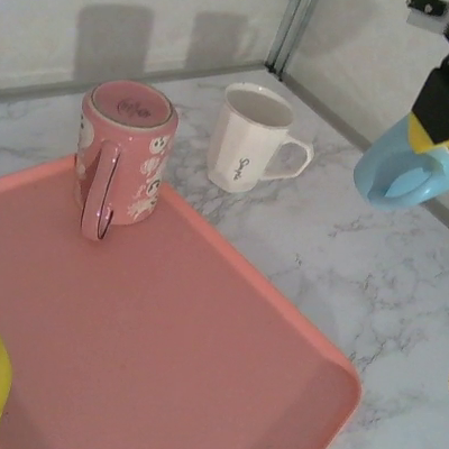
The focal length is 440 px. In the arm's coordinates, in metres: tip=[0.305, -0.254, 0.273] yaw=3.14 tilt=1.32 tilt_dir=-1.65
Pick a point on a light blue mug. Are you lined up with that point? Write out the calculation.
Light blue mug: at (396, 177)
Where the gripper would land if lowered straight down: below the image
Error right in the image: about 0.188 m
Error up in the image: about 0.267 m
Image right, in the arm's axes = (cos(yaw), sin(yaw)) = (cos(3.14), sin(3.14)) = (-1.000, 0.002)
Image up, in the arm's axes = (-sin(yaw), cos(yaw)) = (-0.002, -1.000)
Move = error right * image right + error up * image up = 0.188 * (-1.000, 0.002) + 0.267 * (-0.002, -1.000) = (-0.189, -0.267) m
Goal = tip + move = (0.305, -0.254) + (-0.189, -0.267) = (0.116, -0.521) m
Length of the move = sqrt((-0.189)^2 + (-0.267)^2) = 0.327 m
Lined up (within 0.02 m)? 0.327 >= 0.02, so no
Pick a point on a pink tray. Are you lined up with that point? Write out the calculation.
Pink tray: at (172, 376)
Where the gripper would land if lowered straight down: below the image
Error right in the image: about 0.028 m
Error up in the image: about 0.120 m
Image right, in the arm's axes = (cos(yaw), sin(yaw)) = (cos(3.14), sin(3.14)) = (-1.000, 0.002)
Image up, in the arm's axes = (-sin(yaw), cos(yaw)) = (-0.002, -1.000)
Move = error right * image right + error up * image up = 0.028 * (-1.000, 0.002) + 0.120 * (-0.002, -1.000) = (-0.028, -0.120) m
Goal = tip + move = (0.305, -0.254) + (-0.028, -0.120) = (0.277, -0.374) m
Length of the move = sqrt((-0.028)^2 + (-0.120)^2) = 0.123 m
Lined up (within 0.02 m)? 0.123 >= 0.02, so no
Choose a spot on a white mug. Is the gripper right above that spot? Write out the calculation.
White mug: at (264, 133)
Where the gripper would land if lowered straight down: below the image
Error right in the image: about 0.079 m
Error up in the image: about 0.347 m
Image right, in the arm's axes = (cos(yaw), sin(yaw)) = (cos(3.14), sin(3.14)) = (-1.000, 0.002)
Image up, in the arm's axes = (-sin(yaw), cos(yaw)) = (-0.002, -1.000)
Move = error right * image right + error up * image up = 0.079 * (-1.000, 0.002) + 0.347 * (-0.002, -1.000) = (-0.080, -0.347) m
Goal = tip + move = (0.305, -0.254) + (-0.080, -0.347) = (0.225, -0.601) m
Length of the move = sqrt((-0.080)^2 + (-0.347)^2) = 0.356 m
Lined up (within 0.02 m)? 0.356 >= 0.02, so no
